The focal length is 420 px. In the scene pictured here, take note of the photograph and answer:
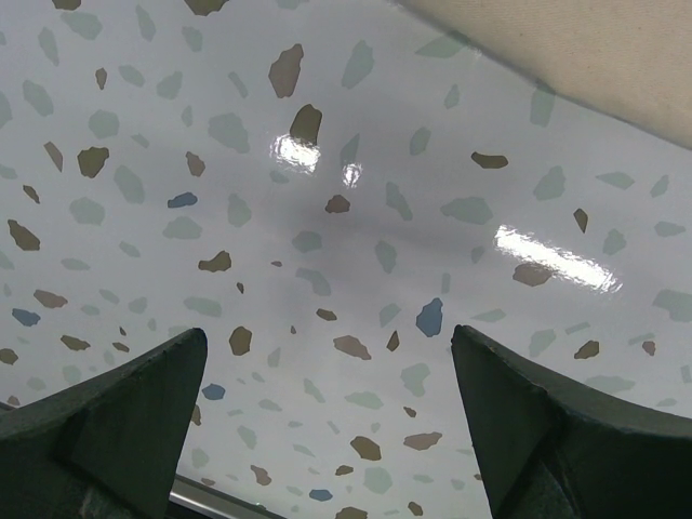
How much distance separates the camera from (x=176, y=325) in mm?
232

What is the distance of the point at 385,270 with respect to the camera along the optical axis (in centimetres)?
19.5

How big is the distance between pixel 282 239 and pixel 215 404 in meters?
0.123

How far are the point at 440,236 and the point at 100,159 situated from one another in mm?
161

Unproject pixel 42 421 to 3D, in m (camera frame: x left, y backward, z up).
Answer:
(0.055, -0.073, -0.028)

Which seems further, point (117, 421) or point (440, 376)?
point (440, 376)

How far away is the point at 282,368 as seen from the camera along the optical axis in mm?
232

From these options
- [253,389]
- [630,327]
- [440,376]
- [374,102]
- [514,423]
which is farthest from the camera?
[253,389]

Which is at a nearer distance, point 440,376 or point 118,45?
point 118,45

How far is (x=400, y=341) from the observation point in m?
0.211

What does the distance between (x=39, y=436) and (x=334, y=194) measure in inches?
5.38

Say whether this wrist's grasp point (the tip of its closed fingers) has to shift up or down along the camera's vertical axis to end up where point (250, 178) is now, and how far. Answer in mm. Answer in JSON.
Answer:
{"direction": "up", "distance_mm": 62}

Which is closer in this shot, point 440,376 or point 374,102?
point 374,102

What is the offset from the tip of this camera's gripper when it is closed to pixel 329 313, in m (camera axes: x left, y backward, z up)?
(0.004, -0.063, -0.001)

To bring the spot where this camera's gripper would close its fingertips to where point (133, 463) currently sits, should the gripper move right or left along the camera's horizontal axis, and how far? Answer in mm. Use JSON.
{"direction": "left", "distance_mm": 42}

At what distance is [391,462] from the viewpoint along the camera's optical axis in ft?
0.819

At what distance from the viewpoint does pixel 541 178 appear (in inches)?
6.52

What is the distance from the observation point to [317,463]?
261 millimetres

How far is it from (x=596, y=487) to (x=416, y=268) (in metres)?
0.131

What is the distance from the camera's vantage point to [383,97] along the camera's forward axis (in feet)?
0.535

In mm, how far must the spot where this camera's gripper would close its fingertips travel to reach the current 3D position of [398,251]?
58

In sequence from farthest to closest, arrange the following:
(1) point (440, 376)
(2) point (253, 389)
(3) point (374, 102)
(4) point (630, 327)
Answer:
(2) point (253, 389)
(1) point (440, 376)
(4) point (630, 327)
(3) point (374, 102)

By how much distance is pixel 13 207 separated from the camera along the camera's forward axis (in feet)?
0.708

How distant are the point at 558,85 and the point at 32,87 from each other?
0.721ft

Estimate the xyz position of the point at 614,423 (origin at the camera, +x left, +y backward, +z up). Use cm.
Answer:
(-4.2, -6.6, -2.6)

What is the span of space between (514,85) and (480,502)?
231 millimetres

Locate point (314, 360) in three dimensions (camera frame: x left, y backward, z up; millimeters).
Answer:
(21, -226, -52)
